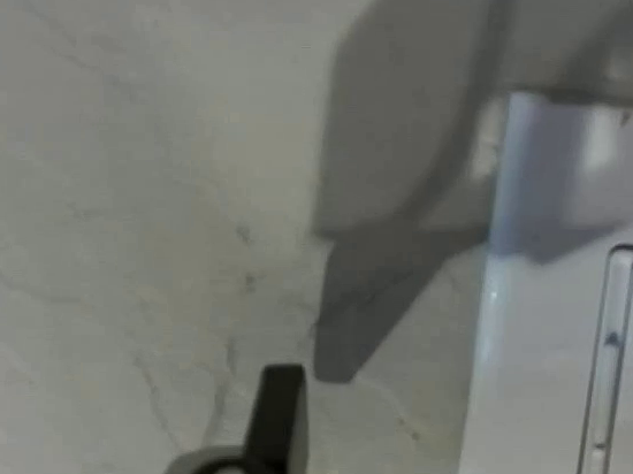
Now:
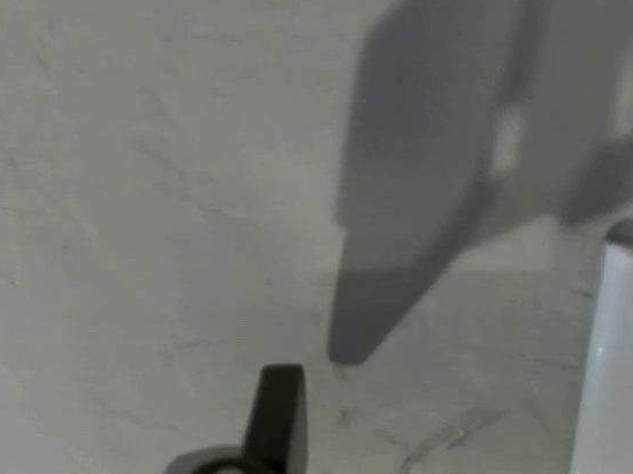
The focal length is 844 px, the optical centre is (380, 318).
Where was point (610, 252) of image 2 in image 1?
[514, 101]
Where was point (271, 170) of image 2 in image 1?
[164, 29]
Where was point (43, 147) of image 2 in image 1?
out of view
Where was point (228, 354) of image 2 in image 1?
[128, 223]
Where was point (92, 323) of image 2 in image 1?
out of view
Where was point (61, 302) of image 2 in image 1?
out of view
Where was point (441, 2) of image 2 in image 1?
out of view
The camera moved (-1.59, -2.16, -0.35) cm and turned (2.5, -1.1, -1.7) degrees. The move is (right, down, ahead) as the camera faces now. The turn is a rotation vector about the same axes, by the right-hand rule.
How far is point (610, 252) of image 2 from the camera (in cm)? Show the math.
Match in image 1: (514, 101)
Lens distortion: small
Corrected for the turn = (514, 101) rotated by (-2.5, 1.1, 1.7) degrees = (535, 143)
Shift in y = 143 - 252 = -109 px
Pixels from centre = 143 - 318 = -175 px
Depth = (focal length * move down - pixels from centre * move ahead) / shift = (844 * (-2.16) - (-175) * (-0.35)) / (-109) = (-1823.04 - 61.25) / (-109) = -1884.29 / (-109) = 17.3 cm
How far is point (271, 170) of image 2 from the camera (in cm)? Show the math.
Match in image 1: (164, 29)
Lens distortion: small
Corrected for the turn = (164, 29) rotated by (-2.5, 1.1, 1.7) degrees = (192, 65)
Shift in y = 65 - 170 = -105 px
Pixels from centre = 65 - 318 = -253 px
Depth = (focal length * move down - pixels from centre * move ahead) / shift = (844 * (-2.16) - (-253) * (-0.35)) / (-105) = (-1823.04 - 88.55) / (-105) = -1911.59 / (-105) = 18.2 cm
